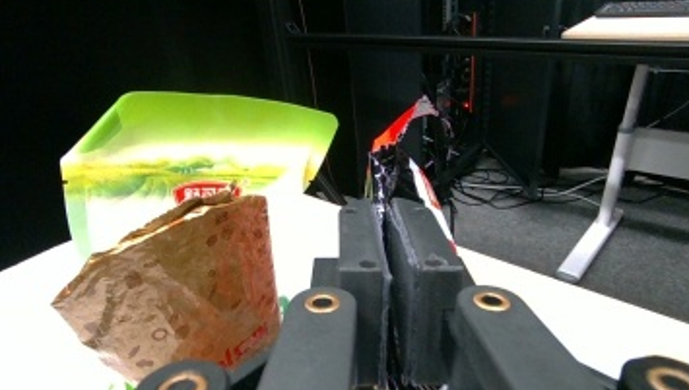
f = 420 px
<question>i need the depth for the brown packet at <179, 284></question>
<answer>The estimated depth of the brown packet at <179, 284> from the camera is 0.164 meters.</answer>
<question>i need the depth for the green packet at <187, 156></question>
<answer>The estimated depth of the green packet at <187, 156> from the camera is 0.254 meters.</answer>
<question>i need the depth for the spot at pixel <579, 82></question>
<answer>The estimated depth of the spot at pixel <579, 82> from the camera is 1.725 meters.</answer>
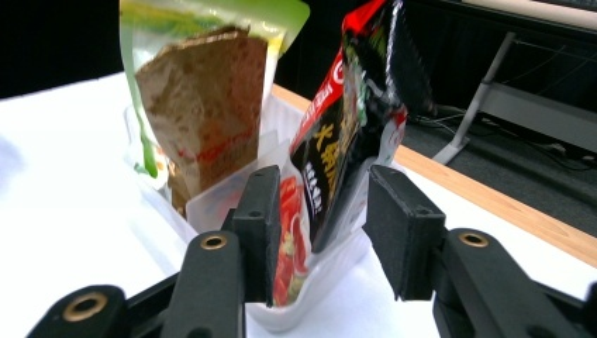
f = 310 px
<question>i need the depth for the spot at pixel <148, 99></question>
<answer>The estimated depth of the spot at pixel <148, 99> from the camera is 0.183 meters.</answer>
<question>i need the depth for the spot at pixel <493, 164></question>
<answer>The estimated depth of the spot at pixel <493, 164> from the camera is 1.539 meters.</answer>
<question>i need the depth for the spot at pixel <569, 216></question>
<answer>The estimated depth of the spot at pixel <569, 216> from the camera is 1.292 meters.</answer>
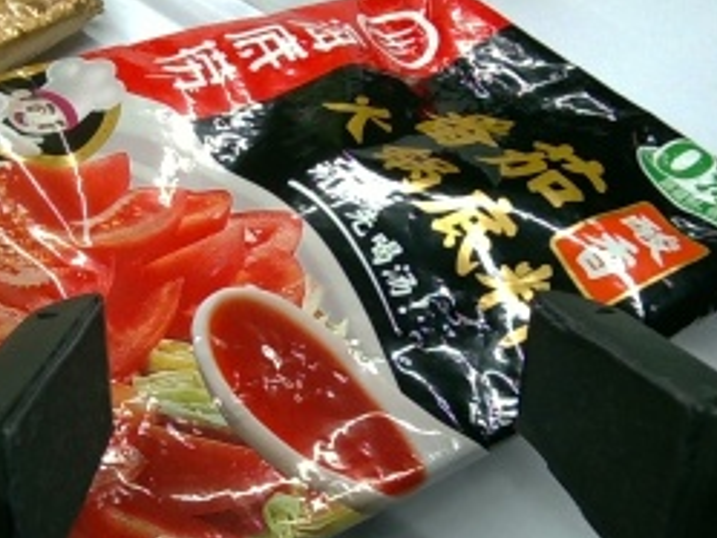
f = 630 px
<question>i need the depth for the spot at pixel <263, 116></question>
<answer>The estimated depth of the spot at pixel <263, 116> from the camera is 0.151 meters.</answer>
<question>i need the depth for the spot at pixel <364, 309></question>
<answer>The estimated depth of the spot at pixel <364, 309> from the camera is 0.121 meters.</answer>
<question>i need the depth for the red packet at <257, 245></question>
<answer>The estimated depth of the red packet at <257, 245> from the camera is 0.126 meters.</answer>
